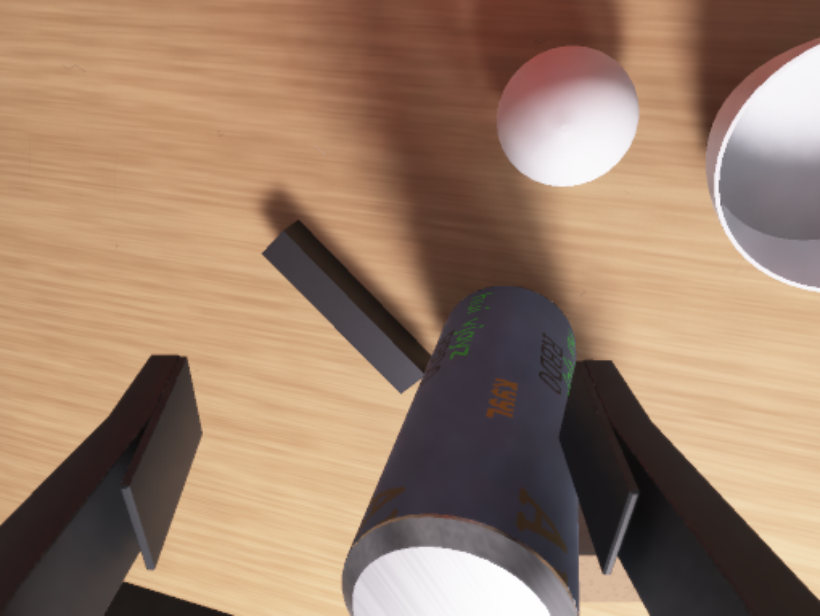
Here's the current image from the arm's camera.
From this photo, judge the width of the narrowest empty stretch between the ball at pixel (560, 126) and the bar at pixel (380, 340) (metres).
0.085
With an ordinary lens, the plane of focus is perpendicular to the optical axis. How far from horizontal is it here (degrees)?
29
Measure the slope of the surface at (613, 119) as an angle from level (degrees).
39
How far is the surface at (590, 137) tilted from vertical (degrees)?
68
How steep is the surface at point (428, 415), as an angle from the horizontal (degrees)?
90
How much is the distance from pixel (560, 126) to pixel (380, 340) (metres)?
0.115
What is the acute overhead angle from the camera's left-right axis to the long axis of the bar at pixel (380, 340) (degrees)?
45
